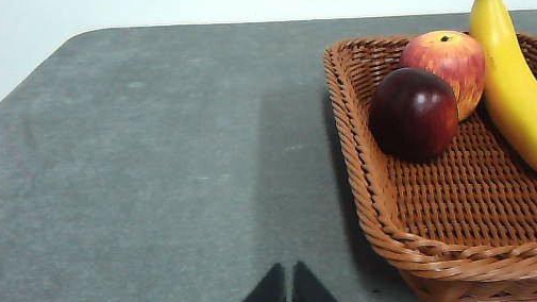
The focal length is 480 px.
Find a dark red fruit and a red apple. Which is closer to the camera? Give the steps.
Dark red fruit: at (413, 112), depth ≈ 33.0 cm
Red apple: at (453, 54), depth ≈ 36.5 cm
Comparison: 33.0 < 36.5
Closer to the camera: dark red fruit
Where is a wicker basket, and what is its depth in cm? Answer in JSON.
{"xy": [479, 232], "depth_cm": 29.4}
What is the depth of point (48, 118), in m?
0.459
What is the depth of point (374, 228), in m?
0.225
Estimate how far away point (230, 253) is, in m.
0.299
